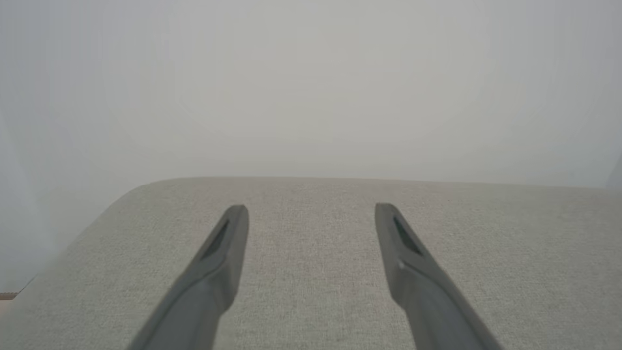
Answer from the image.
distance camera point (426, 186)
The z-distance from the camera to point (426, 186) is 46.9 centimetres.
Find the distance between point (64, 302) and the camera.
The depth of point (64, 302) is 29.7 centimetres.
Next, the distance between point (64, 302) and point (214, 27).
From point (64, 302) to point (214, 27) it is 46.1 centimetres.
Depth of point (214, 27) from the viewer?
Along the camera's viewing axis, point (214, 27) is 55.4 centimetres out.
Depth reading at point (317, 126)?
Point (317, 126) has a depth from the camera of 64.9 centimetres.
